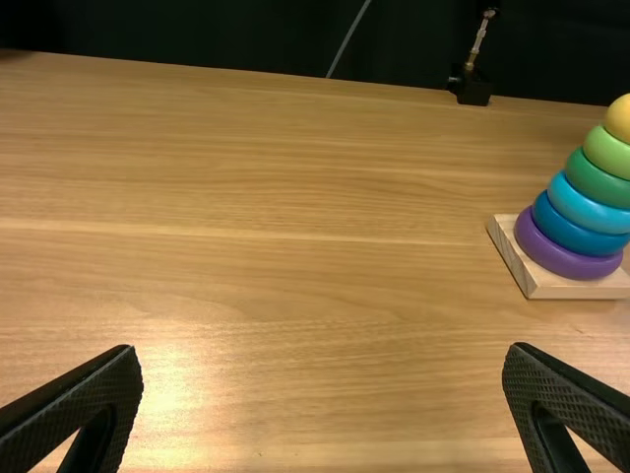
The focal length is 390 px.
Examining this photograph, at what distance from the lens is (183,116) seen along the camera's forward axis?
440 mm

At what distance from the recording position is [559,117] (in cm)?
57.3

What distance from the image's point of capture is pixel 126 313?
24.2 centimetres

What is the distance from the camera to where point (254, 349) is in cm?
23.4

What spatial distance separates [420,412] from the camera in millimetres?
216

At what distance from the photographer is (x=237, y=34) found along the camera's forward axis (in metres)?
0.547

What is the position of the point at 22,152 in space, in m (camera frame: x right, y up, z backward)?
(-0.276, 0.077, -0.356)

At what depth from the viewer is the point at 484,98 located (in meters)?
0.561

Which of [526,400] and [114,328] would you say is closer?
[526,400]

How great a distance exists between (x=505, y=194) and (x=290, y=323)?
275 millimetres

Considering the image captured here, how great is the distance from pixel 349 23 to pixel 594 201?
0.437m

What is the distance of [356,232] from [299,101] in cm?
25.5

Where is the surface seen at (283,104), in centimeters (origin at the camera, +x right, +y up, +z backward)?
(-4.5, 16.6, -49.3)

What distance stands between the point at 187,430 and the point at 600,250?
0.942 feet

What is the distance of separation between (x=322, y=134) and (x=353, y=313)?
251mm

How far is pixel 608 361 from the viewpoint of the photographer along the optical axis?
257mm

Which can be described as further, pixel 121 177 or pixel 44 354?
pixel 121 177

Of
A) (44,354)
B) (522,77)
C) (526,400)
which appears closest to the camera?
(526,400)

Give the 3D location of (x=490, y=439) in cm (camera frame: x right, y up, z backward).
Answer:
(9.4, -11.2, -20.9)

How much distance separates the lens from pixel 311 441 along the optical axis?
19.8 cm

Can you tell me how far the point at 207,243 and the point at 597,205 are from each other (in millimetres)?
275

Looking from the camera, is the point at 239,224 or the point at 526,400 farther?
the point at 239,224

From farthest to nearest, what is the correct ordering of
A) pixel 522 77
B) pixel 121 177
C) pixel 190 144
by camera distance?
pixel 522 77
pixel 190 144
pixel 121 177
